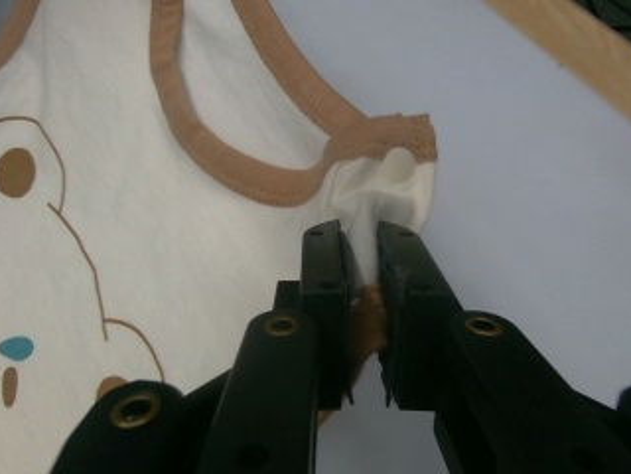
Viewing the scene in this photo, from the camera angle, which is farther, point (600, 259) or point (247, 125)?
point (600, 259)

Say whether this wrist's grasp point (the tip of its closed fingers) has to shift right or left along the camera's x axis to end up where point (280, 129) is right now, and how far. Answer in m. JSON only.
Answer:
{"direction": "left", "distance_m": 0.023}

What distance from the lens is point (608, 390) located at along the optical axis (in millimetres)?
189

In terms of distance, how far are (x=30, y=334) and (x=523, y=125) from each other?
283 millimetres

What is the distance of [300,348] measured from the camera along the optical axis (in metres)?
0.07

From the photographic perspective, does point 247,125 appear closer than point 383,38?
Yes

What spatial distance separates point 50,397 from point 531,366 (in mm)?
185

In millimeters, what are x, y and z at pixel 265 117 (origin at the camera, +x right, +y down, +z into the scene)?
(-21, -49, 177)

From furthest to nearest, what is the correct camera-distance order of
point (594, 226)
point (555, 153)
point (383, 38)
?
1. point (383, 38)
2. point (555, 153)
3. point (594, 226)

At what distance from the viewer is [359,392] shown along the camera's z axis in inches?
7.13

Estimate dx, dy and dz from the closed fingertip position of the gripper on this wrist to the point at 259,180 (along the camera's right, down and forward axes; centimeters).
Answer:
(-3.1, -2.9, 6.0)

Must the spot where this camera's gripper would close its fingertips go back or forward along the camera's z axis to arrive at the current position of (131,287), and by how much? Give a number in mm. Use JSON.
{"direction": "forward", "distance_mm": 78}

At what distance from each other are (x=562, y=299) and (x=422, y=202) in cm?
14.1

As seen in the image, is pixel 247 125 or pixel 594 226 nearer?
pixel 247 125

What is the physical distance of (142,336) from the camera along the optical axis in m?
0.18

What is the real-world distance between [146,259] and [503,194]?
0.612ft

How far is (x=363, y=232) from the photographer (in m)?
0.10

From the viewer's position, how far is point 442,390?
75 mm

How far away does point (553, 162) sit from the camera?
0.810 ft

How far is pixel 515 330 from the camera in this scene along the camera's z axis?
2.70 inches

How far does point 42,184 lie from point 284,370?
0.666 feet

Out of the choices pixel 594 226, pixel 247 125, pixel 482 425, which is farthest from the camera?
pixel 594 226

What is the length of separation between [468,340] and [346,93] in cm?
22.1

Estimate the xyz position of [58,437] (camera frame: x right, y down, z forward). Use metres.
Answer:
(-0.101, 0.078, 0.166)

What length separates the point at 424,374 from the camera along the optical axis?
7.7cm

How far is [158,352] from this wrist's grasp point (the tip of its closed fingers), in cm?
11.0

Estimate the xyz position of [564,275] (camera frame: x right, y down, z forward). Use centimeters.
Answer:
(12.5, 1.9, 21.3)
